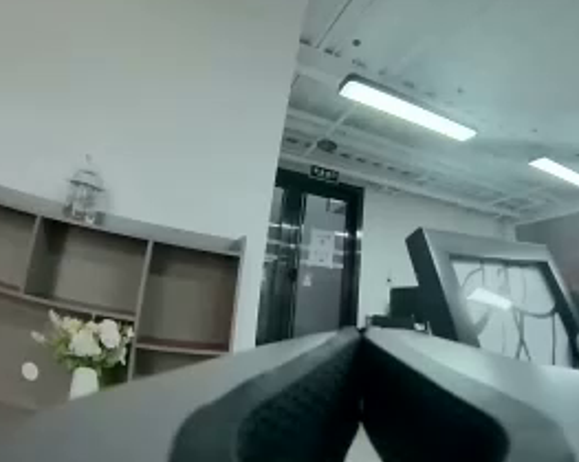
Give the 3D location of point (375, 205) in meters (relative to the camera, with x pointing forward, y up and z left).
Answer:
(4.463, 0.331, -1.173)

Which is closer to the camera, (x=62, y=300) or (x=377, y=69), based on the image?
(x=62, y=300)

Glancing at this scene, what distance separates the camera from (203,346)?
0.971 metres

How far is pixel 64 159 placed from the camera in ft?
3.169

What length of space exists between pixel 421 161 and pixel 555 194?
2.619m

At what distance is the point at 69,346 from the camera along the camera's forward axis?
73.5 cm

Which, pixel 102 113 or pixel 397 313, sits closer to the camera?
pixel 102 113

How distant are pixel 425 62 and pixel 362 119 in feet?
3.252

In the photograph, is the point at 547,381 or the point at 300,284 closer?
the point at 547,381

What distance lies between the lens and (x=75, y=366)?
2.418ft

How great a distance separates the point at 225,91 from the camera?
1177 mm

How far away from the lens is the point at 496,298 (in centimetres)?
15.4

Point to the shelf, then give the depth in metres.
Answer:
(67, 278), 0.933 metres

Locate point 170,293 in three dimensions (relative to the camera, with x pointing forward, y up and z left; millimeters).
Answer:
(1027, -195, 362)

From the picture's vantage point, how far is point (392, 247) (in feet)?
14.529

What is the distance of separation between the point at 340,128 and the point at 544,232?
4273mm

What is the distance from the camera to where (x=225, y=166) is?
1.141m

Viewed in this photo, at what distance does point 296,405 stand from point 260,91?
50.81 inches
